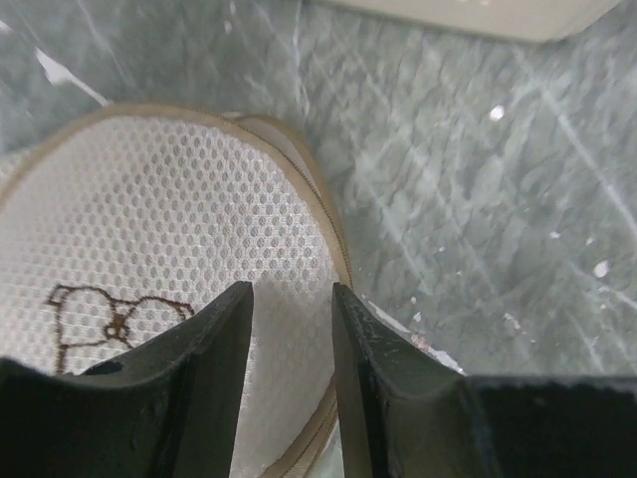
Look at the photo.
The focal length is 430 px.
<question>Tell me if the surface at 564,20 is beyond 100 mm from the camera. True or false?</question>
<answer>True.</answer>
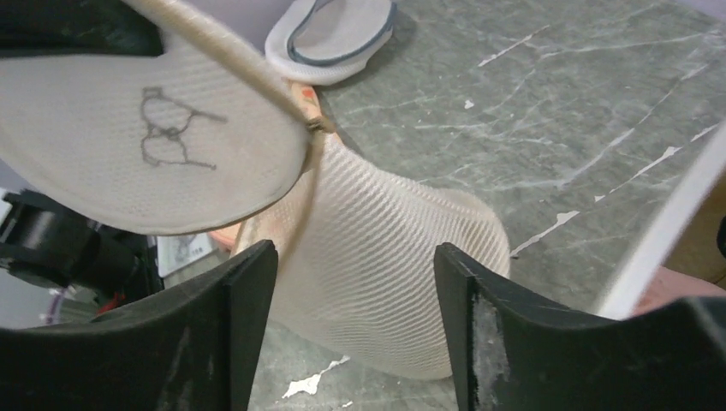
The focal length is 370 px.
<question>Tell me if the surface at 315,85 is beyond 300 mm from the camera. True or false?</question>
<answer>True.</answer>
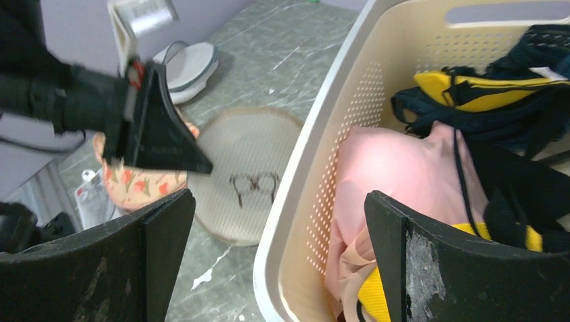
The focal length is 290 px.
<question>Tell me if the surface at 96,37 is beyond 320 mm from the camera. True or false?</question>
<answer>True.</answer>
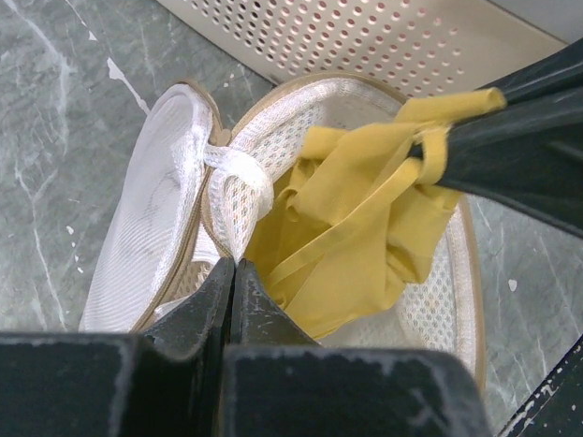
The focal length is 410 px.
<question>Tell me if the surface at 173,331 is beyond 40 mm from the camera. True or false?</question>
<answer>True.</answer>
